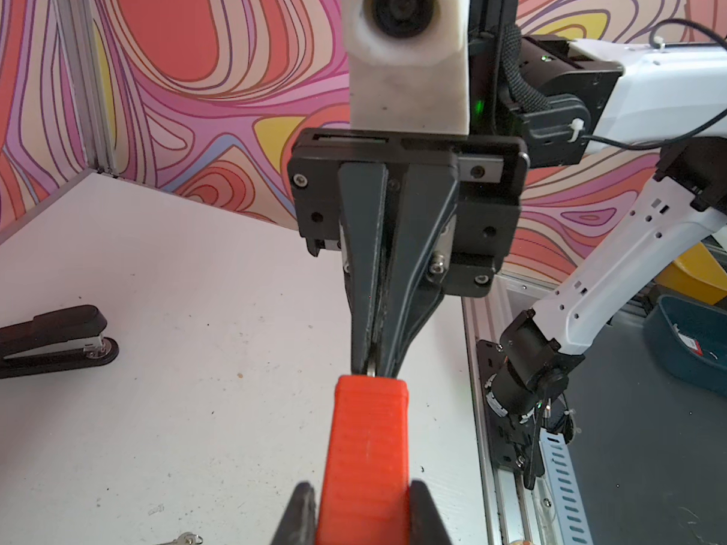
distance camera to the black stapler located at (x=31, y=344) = 42.9 cm
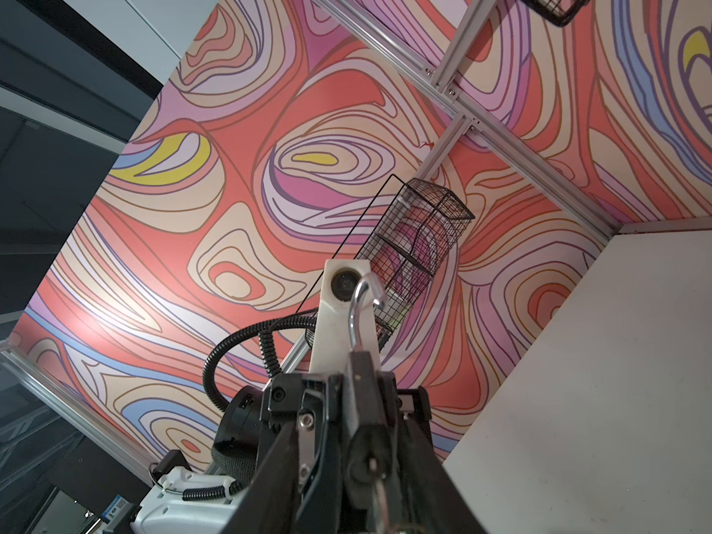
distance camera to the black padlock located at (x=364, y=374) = 9.4 cm
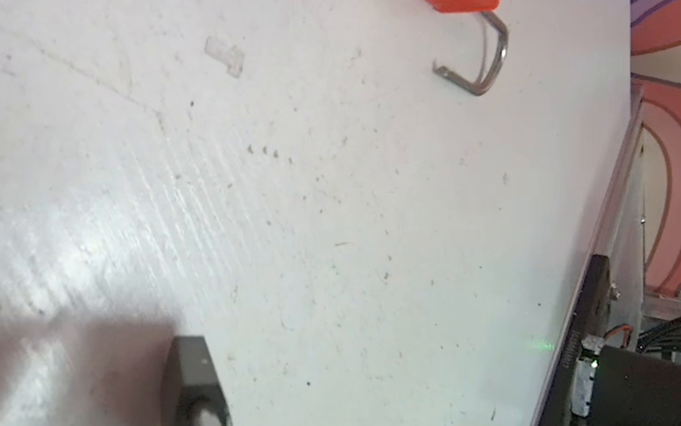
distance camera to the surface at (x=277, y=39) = 15.3 cm
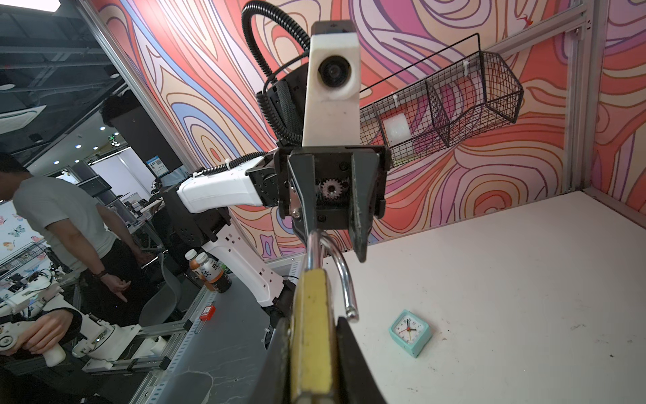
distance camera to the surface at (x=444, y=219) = 72.7 cm
